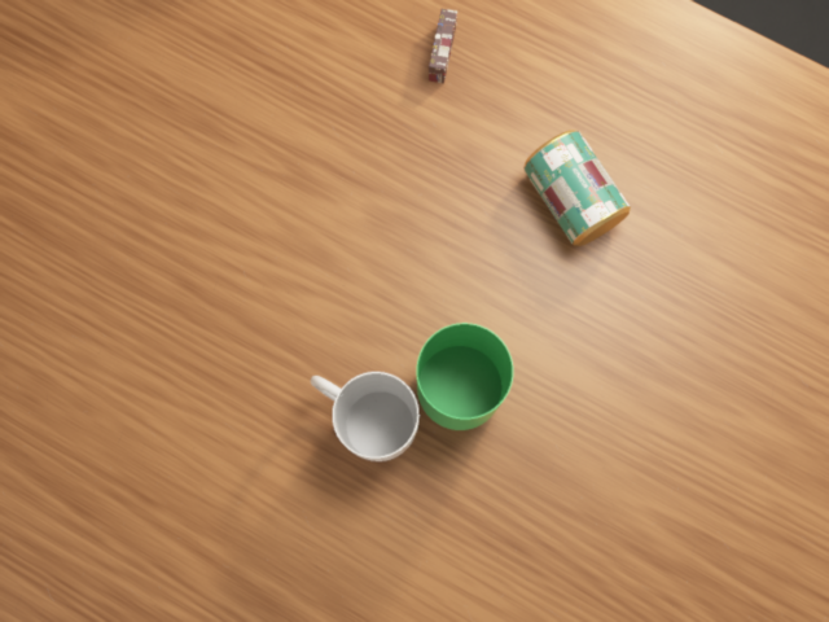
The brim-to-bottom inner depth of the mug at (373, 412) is 10.9 cm.
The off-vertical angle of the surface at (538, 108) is 90°.
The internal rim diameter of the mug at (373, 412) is 8.2 cm.
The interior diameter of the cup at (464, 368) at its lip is 9.3 cm.
